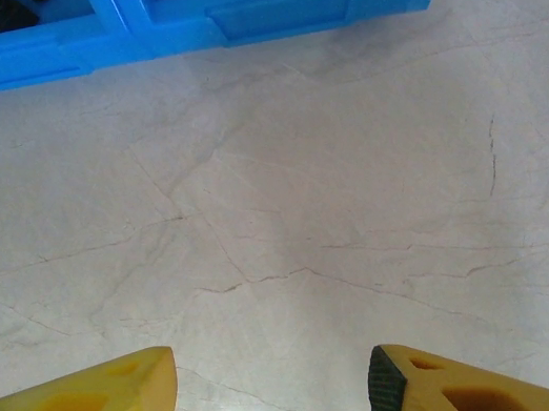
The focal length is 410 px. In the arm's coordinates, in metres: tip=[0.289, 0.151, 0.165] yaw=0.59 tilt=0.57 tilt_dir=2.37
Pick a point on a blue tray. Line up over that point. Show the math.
Blue tray: pixel (127, 11)
Going straight down, the gripper lands at: (306, 297)
Error right in the picture ≈ -0.079 m
Error up in the picture ≈ 0.143 m
Picture right, in the arm's axes = (cos(yaw), sin(yaw)) = (cos(0.59), sin(0.59)) = (0.831, 0.556)
Picture up, in the arm's axes = (-sin(yaw), cos(yaw)) = (-0.556, 0.831)
Move = error right · picture right + error up · picture up = -0.079 · (0.831, 0.556) + 0.143 · (-0.556, 0.831) = (-0.145, 0.075) m
Target = tip + move = (0.289, 0.151) + (-0.145, 0.075) = (0.144, 0.226) m
Distance to move = √((-0.145)² + 0.075²) = 0.163 m
Lined up before moving (within 0.02 m)? 0.163 ≥ 0.02, so no
